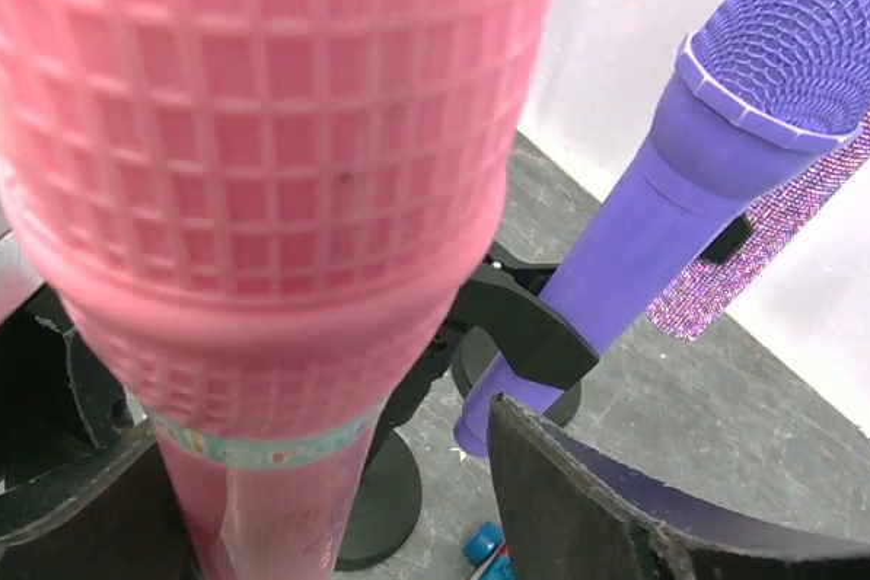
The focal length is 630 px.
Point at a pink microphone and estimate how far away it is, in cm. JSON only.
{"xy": [252, 131], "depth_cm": 4.1}
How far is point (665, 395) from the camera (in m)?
0.55
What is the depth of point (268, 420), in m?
0.07
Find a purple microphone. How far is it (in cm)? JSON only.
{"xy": [793, 59], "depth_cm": 14.8}
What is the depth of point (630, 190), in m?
0.19
